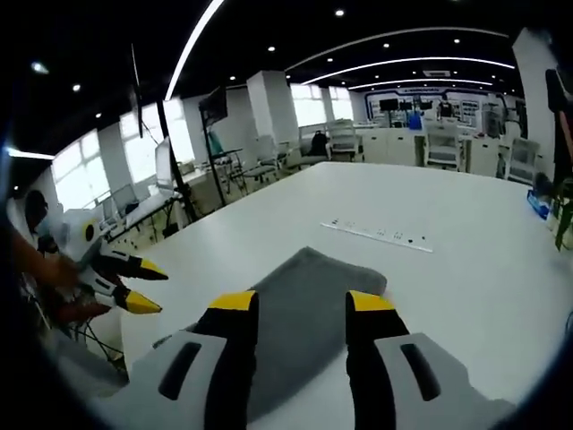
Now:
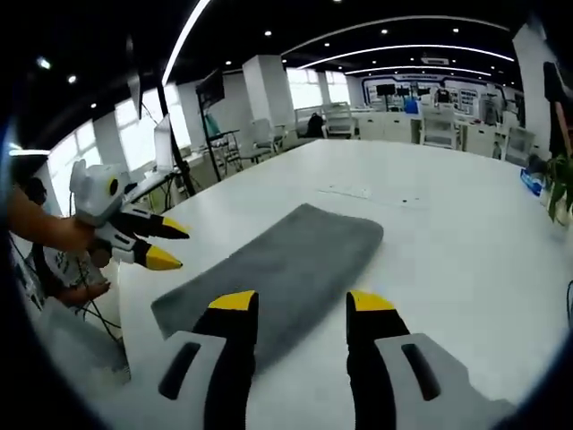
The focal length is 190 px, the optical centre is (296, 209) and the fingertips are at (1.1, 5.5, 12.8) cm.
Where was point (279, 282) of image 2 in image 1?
[279, 332]
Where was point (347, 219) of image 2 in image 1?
[350, 268]
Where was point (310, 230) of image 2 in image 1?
[311, 279]
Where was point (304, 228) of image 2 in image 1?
[305, 277]
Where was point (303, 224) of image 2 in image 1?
[305, 272]
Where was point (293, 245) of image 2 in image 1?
[293, 296]
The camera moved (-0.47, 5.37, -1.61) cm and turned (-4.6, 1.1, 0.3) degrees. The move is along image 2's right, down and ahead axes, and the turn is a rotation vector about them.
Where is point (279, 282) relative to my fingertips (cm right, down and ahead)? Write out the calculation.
In image 1: (279, 332)
Lens distortion: too large to triangulate
Depth ~ 24.8 cm
Right of the camera ~ -2.4 cm
Down from the camera ~ 10.1 cm
From the fingertips = (right, down, depth) - fingertips = (-2.4, 10.1, 24.8) - (1.1, 5.5, 12.8) = (-3.5, 4.6, 12.0) cm
Is that point where the fingertips would close? no
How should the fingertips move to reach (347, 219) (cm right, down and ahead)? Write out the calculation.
In image 1: (350, 268)
Lens distortion: too large to triangulate
Depth ~ 32.1 cm
Right of the camera ~ 8.8 cm
Down from the camera ~ 1.8 cm
From the fingertips = (right, down, depth) - fingertips = (8.8, 1.8, 32.1) - (1.1, 5.5, 12.8) = (7.7, -3.7, 19.3) cm
Is that point where the fingertips would close? no
